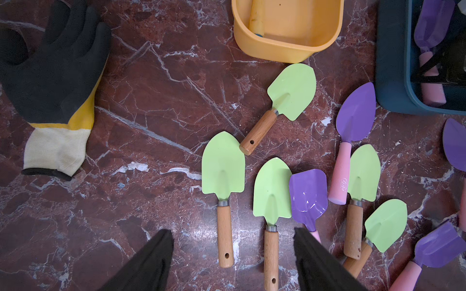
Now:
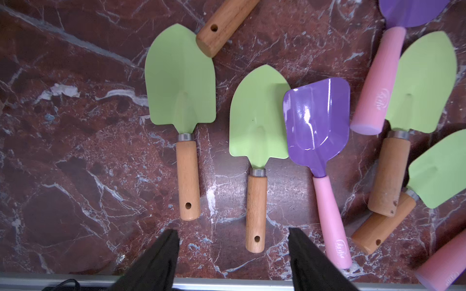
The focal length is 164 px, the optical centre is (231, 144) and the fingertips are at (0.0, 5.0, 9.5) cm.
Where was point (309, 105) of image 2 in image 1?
[303, 184]
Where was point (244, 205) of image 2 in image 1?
[260, 254]
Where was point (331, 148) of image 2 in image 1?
[317, 210]
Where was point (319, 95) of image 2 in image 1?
[309, 179]
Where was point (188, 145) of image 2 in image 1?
[226, 209]
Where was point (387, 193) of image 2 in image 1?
[354, 243]
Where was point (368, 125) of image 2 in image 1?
[338, 200]
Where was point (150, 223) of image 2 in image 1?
[186, 272]
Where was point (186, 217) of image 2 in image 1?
[225, 265]
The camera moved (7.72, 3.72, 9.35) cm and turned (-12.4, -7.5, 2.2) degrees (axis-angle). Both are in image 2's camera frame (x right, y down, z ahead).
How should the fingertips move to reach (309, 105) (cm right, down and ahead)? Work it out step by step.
Match in image 1: (303, 184)
Lens distortion: small, but non-square pixels can throw off triangulation
Depth ≈ 17.0 cm
Right of the camera ≈ 8.0 cm
Down from the camera ≈ -3.9 cm
Offset = (right, down, depth) - fingertips = (8.0, -3.9, 17.0) - (0.0, 5.0, 9.5) = (8.0, -8.9, 7.5) cm
Between the fingers? no
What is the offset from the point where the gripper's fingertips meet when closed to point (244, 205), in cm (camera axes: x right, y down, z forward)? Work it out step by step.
Match in image 1: (260, 254)
Lens distortion: small
Without the rotation = (260, 254) rotated by (12.4, 7.5, -2.2) degrees = (282, 209)
Parallax in x = 282 - 244 = 38 px
Pixels from centre = 282 - 231 = 51 px
Depth = (focal length × move right - pixels from centre × move ahead) / parallax = (164 × 7.72 - 51 × 9.35) / 38 = (1266.08 - 476.85) / 38 = 789.23 / 38 = 20.8 cm
Right of the camera ≈ 1.7 cm
Down from the camera ≈ 7.3 cm
Offset = (right, down, depth) - fingertips = (1.7, 7.3, 20.8) - (0.0, 5.0, 9.5) = (1.7, 2.3, 11.3) cm
Between the fingers? no
